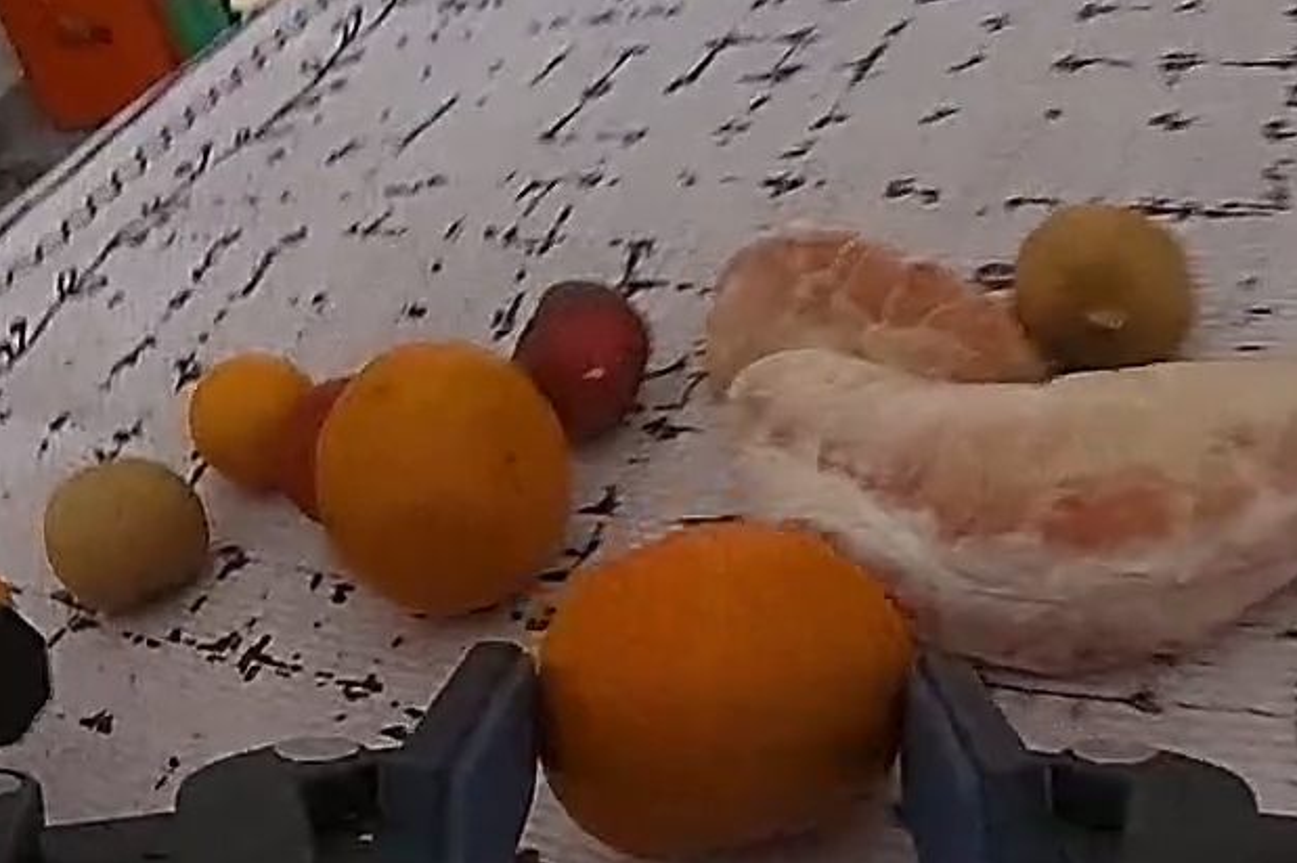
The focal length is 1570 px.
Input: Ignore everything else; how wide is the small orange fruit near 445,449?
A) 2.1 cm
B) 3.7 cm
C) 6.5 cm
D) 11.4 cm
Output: B) 3.7 cm
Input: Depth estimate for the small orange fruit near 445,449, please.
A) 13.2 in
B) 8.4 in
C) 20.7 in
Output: B) 8.4 in
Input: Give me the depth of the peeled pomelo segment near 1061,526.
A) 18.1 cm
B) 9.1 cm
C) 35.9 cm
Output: A) 18.1 cm
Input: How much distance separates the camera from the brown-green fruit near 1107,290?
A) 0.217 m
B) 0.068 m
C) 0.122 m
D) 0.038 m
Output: A) 0.217 m
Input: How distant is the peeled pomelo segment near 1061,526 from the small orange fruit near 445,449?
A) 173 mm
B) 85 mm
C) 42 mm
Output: B) 85 mm
